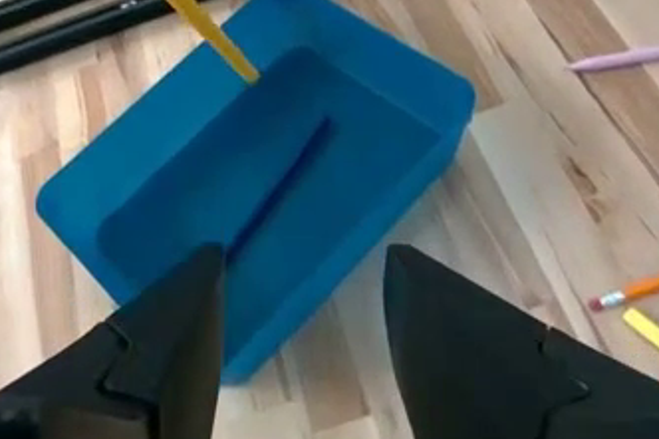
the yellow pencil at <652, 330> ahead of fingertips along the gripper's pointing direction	22.4cm.
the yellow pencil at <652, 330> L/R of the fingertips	Right.
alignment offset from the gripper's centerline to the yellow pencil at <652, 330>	22.2cm right / 16.4cm down.
